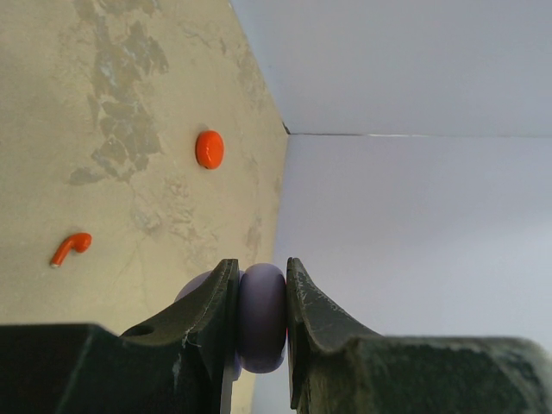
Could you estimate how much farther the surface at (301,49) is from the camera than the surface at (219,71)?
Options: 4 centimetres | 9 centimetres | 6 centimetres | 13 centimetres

13 centimetres

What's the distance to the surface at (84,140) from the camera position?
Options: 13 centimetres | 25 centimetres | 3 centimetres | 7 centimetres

25 centimetres

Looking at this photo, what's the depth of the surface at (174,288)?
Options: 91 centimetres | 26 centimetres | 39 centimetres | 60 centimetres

39 centimetres

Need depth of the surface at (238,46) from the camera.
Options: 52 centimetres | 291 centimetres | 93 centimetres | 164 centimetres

52 centimetres

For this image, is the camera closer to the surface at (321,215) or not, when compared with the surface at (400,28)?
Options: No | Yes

No

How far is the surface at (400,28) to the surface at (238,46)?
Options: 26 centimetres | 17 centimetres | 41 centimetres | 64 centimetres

26 centimetres

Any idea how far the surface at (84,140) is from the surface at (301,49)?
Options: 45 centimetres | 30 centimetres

45 centimetres

